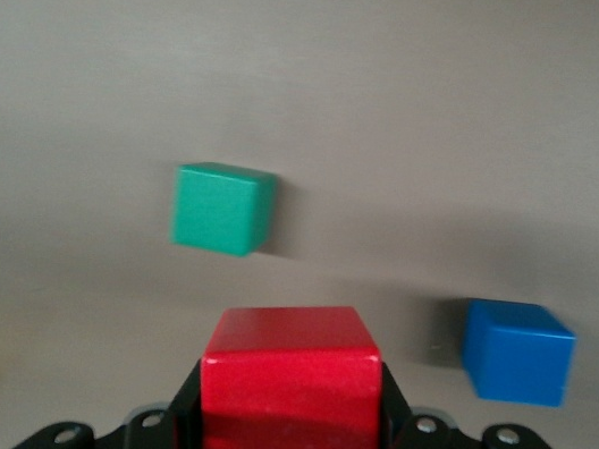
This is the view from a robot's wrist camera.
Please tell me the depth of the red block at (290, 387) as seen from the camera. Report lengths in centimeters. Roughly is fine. 12 centimeters.
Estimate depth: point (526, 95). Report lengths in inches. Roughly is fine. 11 inches.
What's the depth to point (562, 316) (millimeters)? 289 millimeters.
